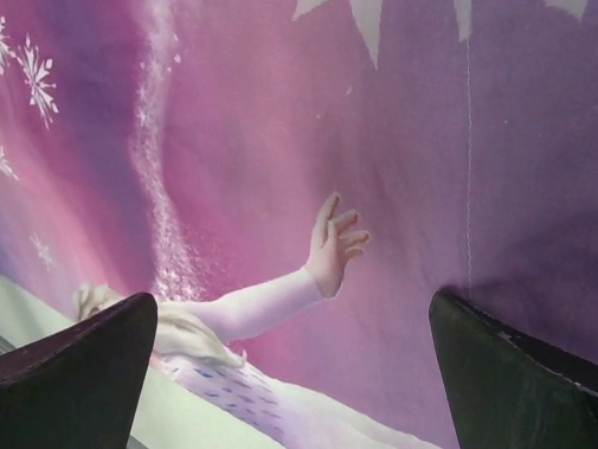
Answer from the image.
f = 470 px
**Let me know whether the point at <426, 322> is farther from the camera than 30 cm.
(1) No
(2) Yes**
(1)

**Of the point at <187, 383> and the point at <502, 89>, which one is farther from the camera?
(1) the point at <502, 89>
(2) the point at <187, 383>**
(2)

**What's the distance between the point at <502, 89> and the point at <424, 376>?
(1) 22.7 cm
(2) 10.4 cm**
(2)

**Estimate the distance from the camera to the point at <518, 295>.
(1) 12.5 cm
(2) 5.9 cm**
(1)

**What is the direct line distance between the point at <102, 321> and the point at <518, 295>?
(1) 5.2 cm
(2) 10.9 cm**
(2)

**What's the z-distance of the point at <91, 236> from the camera?
(1) 29.4 cm
(2) 60.9 cm
(3) 14.2 cm**
(1)

**What is the direct line distance between the point at <426, 322> and the point at <91, 236>?
(1) 45.4 cm
(2) 91.2 cm
(3) 22.6 cm**
(3)

